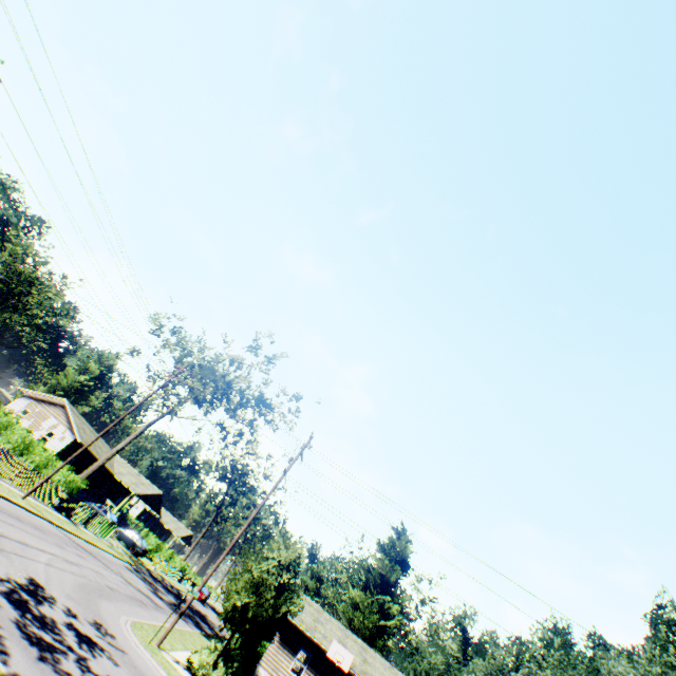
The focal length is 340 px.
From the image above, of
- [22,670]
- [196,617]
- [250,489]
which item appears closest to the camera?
[22,670]

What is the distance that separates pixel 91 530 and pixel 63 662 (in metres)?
26.3

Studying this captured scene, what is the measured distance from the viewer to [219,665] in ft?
50.3

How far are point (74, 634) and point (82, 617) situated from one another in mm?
1986

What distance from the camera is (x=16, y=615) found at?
8.37 m

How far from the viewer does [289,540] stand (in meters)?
18.0

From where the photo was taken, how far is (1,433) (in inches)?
1072

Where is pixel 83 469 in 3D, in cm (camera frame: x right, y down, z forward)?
(-3166, 1639, 4212)

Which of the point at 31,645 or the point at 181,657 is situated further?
the point at 181,657

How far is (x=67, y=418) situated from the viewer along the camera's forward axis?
132 ft

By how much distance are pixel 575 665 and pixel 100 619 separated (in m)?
67.3

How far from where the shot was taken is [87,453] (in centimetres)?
4141

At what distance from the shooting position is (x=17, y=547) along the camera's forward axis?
12.4m

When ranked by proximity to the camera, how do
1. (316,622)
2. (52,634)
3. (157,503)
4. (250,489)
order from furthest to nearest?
(250,489) → (157,503) → (316,622) → (52,634)

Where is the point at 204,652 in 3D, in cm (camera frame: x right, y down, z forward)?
(-620, 1459, 1570)

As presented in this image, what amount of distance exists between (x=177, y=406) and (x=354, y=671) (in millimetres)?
25308

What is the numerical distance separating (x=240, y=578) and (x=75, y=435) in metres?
34.2

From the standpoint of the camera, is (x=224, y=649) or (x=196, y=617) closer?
(x=224, y=649)

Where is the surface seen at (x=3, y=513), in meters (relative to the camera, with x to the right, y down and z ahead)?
(-14.56, 7.66, 14.72)

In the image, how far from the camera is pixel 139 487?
153 feet

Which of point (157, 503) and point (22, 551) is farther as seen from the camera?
point (157, 503)

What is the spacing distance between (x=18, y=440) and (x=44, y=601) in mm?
22931

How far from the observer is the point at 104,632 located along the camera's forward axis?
38.5ft
